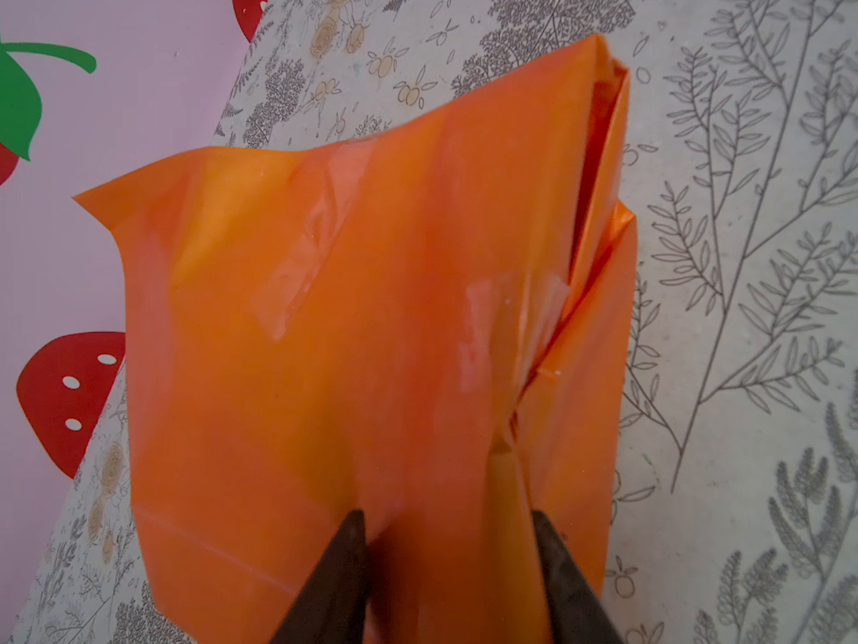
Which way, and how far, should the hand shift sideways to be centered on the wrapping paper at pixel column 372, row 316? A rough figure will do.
20 mm left
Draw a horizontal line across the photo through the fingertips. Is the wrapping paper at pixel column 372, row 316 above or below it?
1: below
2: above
2
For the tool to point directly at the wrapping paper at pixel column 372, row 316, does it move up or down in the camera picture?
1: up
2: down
1
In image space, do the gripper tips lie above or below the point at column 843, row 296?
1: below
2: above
1
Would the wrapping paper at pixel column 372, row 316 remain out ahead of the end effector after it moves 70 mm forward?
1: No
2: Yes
1
